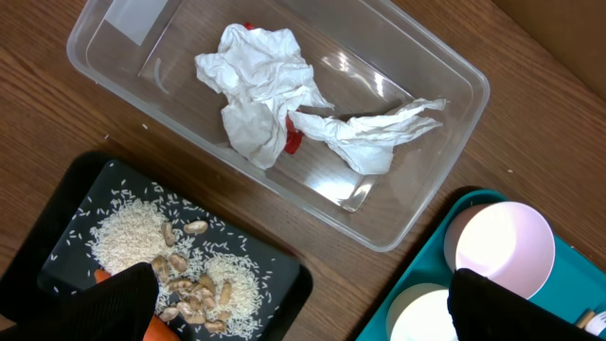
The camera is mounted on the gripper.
Gripper needs to go left or right to reach the pink bowl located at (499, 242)? Answer in JSON.
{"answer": "right"}
Does the black tray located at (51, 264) lie closer than 23 centimeters to the tips of the claw? Answer in JSON.
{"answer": false}
The pink bowl — how far ahead of the fingertips along the approach axis? Measure in centimetres. No need to be exact. Answer in JSON.
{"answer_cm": 23}
